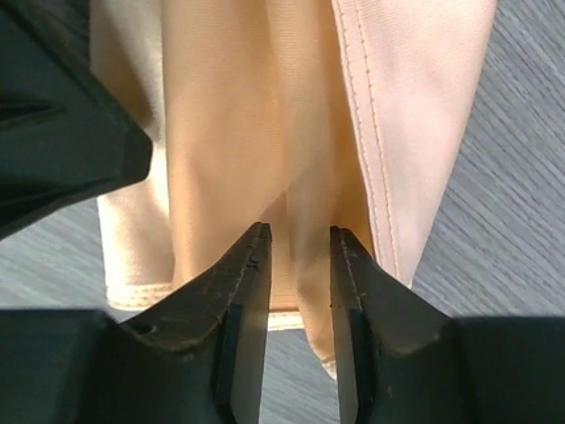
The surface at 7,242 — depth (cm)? The camera is 16.8 cm from the surface at 7,242.
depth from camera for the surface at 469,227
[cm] Somewhere near 18.4 cm.
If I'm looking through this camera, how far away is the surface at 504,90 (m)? Its depth is about 0.155 m.
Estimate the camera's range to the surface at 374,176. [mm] Estimated at 127 mm.
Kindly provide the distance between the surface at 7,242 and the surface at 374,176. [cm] It's about 11.9 cm.
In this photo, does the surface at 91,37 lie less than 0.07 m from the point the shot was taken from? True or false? false
